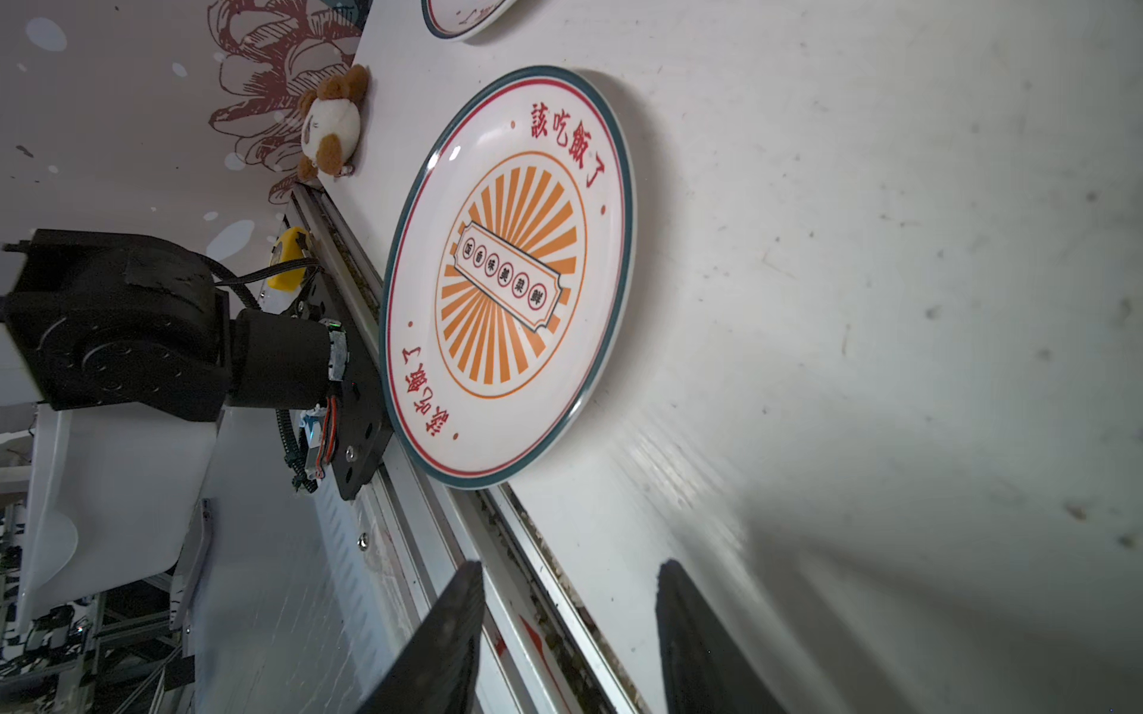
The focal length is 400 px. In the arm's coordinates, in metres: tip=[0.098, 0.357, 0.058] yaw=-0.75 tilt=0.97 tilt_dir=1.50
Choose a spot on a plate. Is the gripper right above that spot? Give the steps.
Plate: at (514, 241)
Where the gripper would land: (665, 545)
Error right in the image ≈ -0.067 m
Error up in the image ≈ 0.118 m
Image right, in the arm's axes = (cos(yaw), sin(yaw)) = (cos(-0.75), sin(-0.75)) = (0.732, -0.682)
Image up, in the arm's axes = (-sin(yaw), cos(yaw)) = (0.682, 0.732)
Move = error right × image right + error up × image up = -0.067 × (0.732, -0.682) + 0.118 × (0.682, 0.732) = (0.031, 0.132) m
New position = tip + move = (0.098, 0.357) + (0.031, 0.132) = (0.129, 0.489) m
Length of the move = √(0.031² + 0.132²) = 0.136 m
Lined up (within 0.02 m)? 0.136 ≥ 0.02, so no
